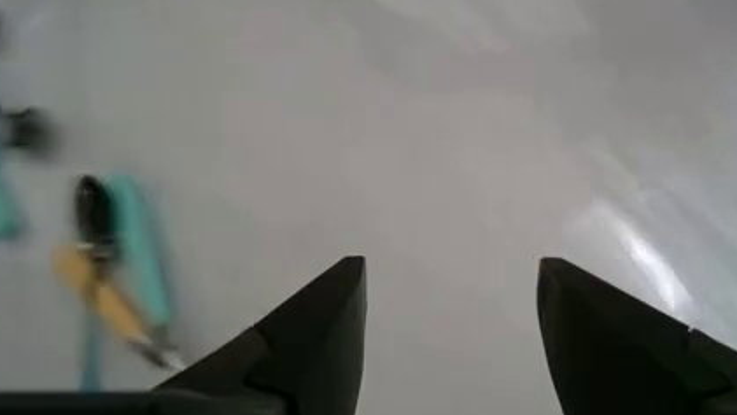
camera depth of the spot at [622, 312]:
8cm
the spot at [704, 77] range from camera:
28cm
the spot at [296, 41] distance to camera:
38cm
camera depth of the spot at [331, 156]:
34cm
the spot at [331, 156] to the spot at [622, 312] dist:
27cm
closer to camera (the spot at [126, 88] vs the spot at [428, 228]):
the spot at [428, 228]
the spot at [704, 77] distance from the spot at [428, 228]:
16cm
